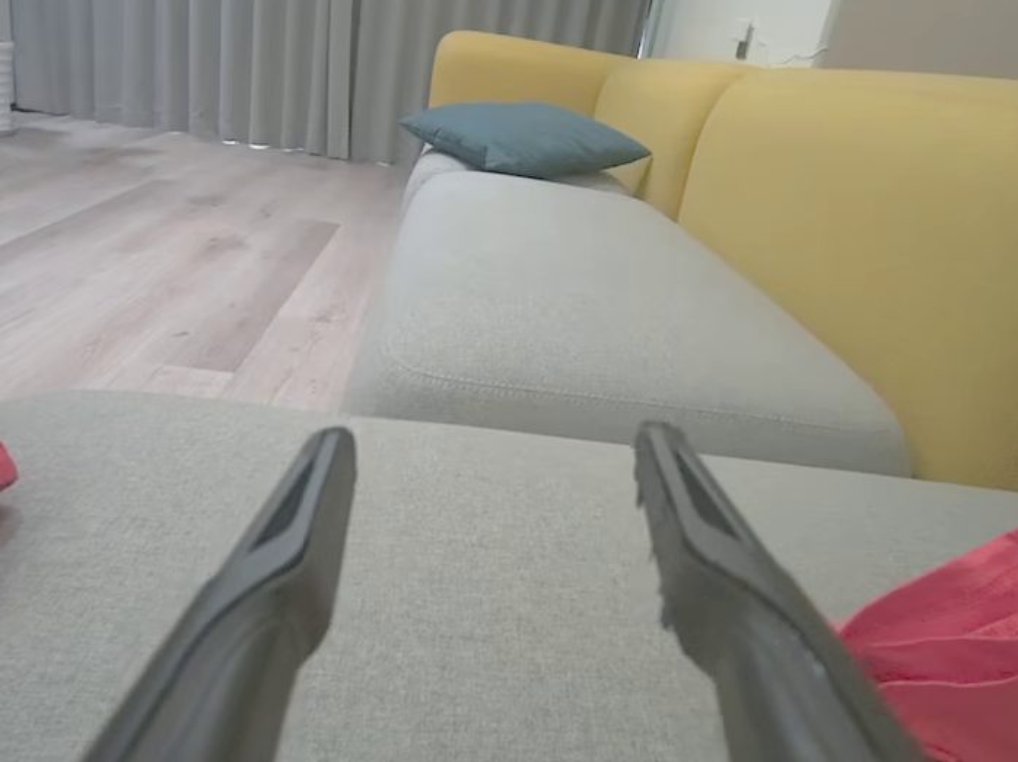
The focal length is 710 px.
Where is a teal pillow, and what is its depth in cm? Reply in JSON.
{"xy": [521, 137], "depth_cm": 167.3}
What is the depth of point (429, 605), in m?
0.311
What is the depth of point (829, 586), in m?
0.356
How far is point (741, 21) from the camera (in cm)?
221.8
